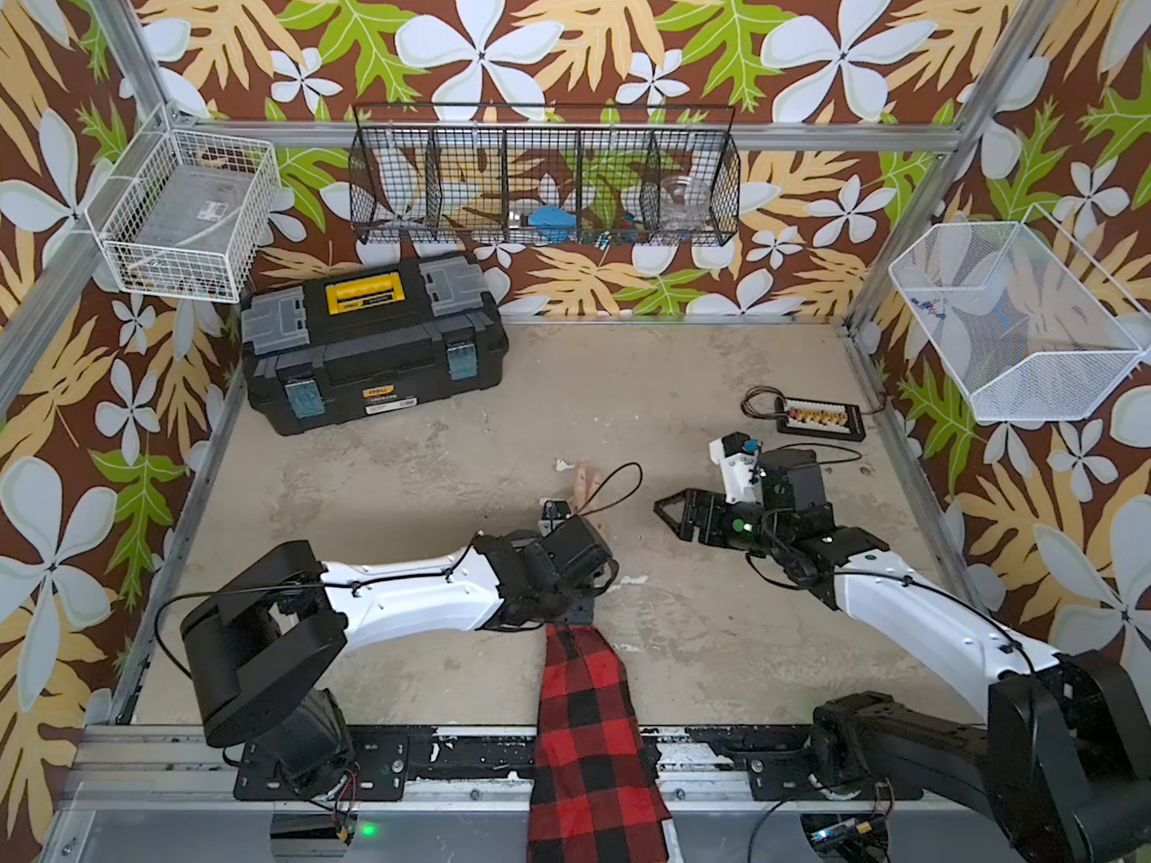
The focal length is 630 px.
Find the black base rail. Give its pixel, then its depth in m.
(286, 764), 0.611 m
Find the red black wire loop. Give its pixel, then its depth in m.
(780, 411), 1.082 m
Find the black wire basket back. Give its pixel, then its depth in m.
(477, 171), 0.999 m
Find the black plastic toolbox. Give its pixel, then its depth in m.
(373, 341), 0.970 m
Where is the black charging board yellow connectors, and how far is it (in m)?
(805, 416), 1.066 m
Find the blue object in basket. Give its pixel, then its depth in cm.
(555, 225), 95.4 cm
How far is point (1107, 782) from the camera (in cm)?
42.2
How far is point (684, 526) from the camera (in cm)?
78.2
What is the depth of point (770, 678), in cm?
82.7
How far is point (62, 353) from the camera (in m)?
0.741
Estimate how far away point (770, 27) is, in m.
0.843
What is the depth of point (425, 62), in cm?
88.1
